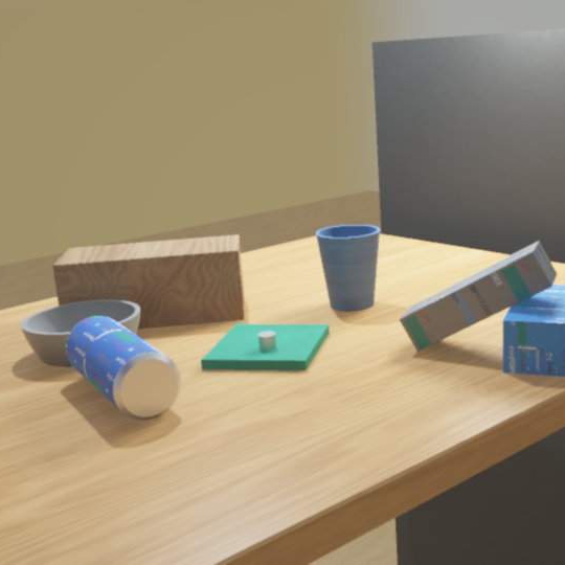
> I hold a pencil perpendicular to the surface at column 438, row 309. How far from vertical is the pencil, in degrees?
90
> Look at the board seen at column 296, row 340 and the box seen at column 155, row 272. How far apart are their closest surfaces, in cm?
4
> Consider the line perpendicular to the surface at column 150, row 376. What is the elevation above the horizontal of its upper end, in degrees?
0
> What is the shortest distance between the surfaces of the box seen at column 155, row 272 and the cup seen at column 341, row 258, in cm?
8
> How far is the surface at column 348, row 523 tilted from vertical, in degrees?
0
